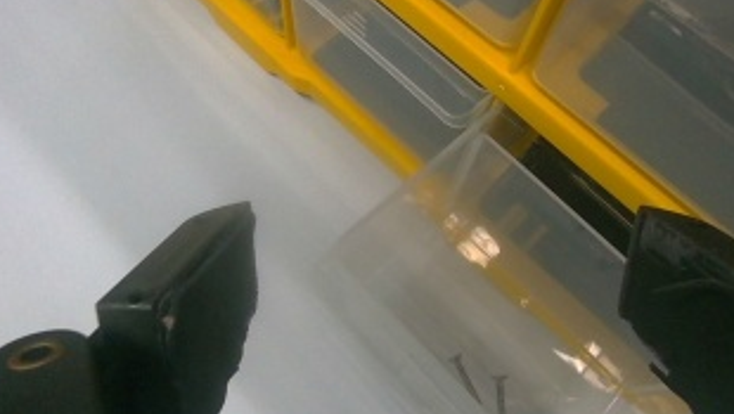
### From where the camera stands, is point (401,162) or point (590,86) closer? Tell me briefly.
For point (401,162) versus point (590,86), closer to the camera is point (590,86).

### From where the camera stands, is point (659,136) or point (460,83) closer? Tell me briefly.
For point (659,136) versus point (460,83), closer to the camera is point (659,136).

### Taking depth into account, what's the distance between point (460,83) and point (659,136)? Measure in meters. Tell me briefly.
The Euclidean distance from point (460,83) to point (659,136) measures 0.066 meters.

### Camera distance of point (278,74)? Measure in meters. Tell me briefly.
From the viewpoint of this photo, point (278,74) is 0.292 meters away.

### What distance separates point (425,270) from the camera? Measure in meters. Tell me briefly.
Relative to the camera, point (425,270) sits at a depth of 0.261 meters.

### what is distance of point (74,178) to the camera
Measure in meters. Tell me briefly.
In camera coordinates, point (74,178) has a depth of 0.274 meters.

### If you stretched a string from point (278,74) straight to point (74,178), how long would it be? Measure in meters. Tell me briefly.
The distance of point (278,74) from point (74,178) is about 0.120 meters.

